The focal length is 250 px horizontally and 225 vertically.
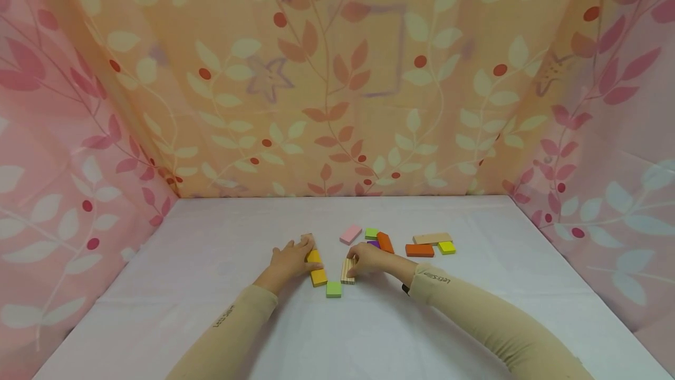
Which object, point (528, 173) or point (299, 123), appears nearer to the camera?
point (299, 123)

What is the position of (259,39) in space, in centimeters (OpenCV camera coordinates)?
(-15.3, -32.1, 47.4)

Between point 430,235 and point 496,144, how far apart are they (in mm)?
341

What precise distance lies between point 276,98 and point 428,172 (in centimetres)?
44.9

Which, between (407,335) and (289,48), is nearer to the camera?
(407,335)

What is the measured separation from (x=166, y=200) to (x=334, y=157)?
50.1 cm

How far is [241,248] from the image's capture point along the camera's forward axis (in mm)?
613

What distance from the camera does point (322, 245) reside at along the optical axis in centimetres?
59.0

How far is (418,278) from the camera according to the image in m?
0.39

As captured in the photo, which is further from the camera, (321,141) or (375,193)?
(375,193)

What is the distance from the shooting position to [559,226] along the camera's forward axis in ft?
1.89

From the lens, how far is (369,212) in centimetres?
69.8

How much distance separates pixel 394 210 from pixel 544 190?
1.217 feet

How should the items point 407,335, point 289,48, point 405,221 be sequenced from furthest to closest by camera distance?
point 405,221
point 289,48
point 407,335

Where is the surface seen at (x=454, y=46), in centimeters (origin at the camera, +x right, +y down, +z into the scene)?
(22.3, -30.5, 47.4)

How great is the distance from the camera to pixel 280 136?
618 mm

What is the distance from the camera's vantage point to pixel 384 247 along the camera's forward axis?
0.57m

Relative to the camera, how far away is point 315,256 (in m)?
0.56

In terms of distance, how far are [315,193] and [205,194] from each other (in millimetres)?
332

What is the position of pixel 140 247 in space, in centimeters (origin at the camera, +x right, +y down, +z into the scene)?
(-48.5, 15.5, 60.5)

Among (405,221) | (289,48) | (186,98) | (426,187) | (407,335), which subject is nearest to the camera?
(407,335)

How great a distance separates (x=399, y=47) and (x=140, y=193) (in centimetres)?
69.9

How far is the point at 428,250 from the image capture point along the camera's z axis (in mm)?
582
